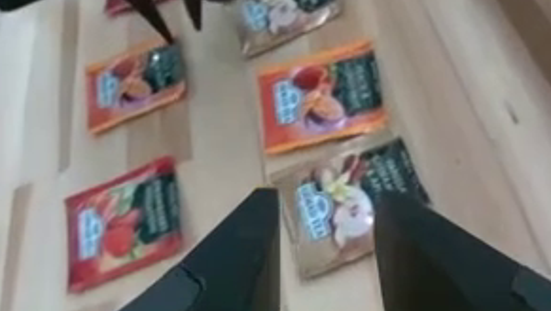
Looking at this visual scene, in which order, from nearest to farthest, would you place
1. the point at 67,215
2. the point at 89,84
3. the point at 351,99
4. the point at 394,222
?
the point at 394,222 < the point at 351,99 < the point at 67,215 < the point at 89,84

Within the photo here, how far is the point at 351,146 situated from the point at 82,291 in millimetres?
174

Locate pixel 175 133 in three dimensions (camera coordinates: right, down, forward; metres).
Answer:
(-0.065, -0.015, 0.398)

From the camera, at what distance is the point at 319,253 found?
31.7cm

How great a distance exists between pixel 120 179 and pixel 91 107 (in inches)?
2.94

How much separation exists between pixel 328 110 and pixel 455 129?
73 millimetres

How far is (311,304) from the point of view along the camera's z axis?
12.15 inches

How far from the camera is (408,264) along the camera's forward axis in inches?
3.46

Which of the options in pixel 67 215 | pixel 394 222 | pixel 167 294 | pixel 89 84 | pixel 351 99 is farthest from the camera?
pixel 89 84

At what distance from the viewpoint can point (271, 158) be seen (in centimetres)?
36.1

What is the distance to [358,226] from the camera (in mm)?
316

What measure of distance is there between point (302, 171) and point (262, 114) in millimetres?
51

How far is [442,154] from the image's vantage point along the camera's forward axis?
0.325 meters

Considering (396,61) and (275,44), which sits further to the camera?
(275,44)

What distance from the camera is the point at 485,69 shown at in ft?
1.122

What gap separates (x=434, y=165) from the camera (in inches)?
12.73

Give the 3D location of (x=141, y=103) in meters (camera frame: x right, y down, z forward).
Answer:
(-0.092, -0.036, 0.419)

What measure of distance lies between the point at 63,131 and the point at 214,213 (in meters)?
0.148

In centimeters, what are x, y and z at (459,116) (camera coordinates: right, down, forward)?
(9.9, -2.1, 33.3)

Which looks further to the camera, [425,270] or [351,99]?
[351,99]

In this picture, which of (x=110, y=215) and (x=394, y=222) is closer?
(x=394, y=222)

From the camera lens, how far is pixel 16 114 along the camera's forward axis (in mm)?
461

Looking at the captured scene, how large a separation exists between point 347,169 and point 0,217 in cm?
23.7
